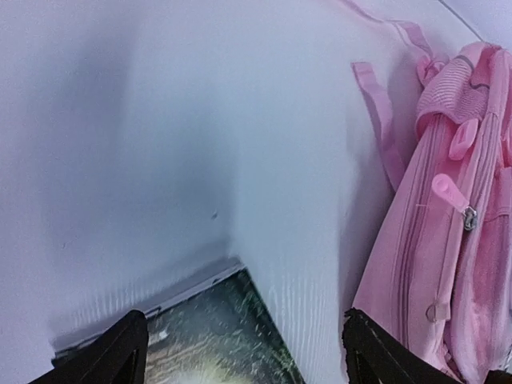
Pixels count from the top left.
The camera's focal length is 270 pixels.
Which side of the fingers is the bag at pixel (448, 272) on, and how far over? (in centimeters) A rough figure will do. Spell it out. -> right thirteen centimetres
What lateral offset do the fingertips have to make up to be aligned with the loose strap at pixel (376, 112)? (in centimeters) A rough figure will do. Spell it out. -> right eleven centimetres
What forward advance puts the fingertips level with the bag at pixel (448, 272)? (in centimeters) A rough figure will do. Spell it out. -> four centimetres
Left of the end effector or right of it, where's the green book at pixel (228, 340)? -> left
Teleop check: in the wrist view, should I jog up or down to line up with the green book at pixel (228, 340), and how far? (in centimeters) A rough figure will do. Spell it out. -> down seven centimetres
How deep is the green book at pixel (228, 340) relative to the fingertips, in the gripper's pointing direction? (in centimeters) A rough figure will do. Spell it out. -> four centimetres
